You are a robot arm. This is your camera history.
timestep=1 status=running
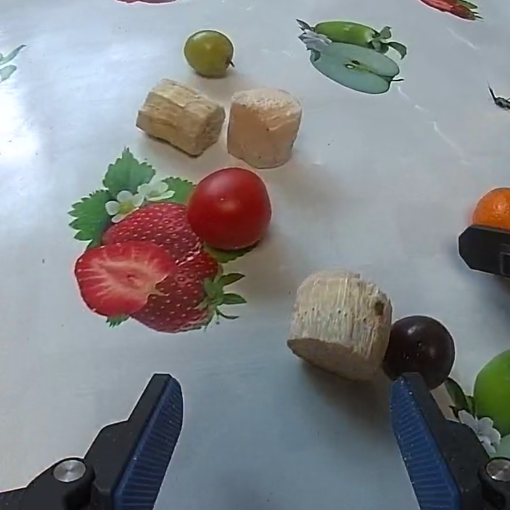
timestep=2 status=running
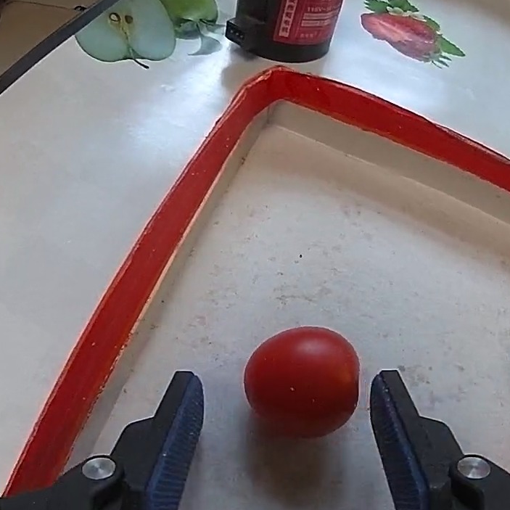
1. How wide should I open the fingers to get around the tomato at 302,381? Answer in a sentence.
Measured across, the tomato at 302,381 comes to 0.032 m.
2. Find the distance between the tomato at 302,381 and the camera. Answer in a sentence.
The estimated depth of the tomato at 302,381 from the camera is 0.112 m.
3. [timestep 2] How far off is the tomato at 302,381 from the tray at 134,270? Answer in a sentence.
The segment joining the tray at 134,270 and the tomato at 302,381 has a length of 0.055 m.
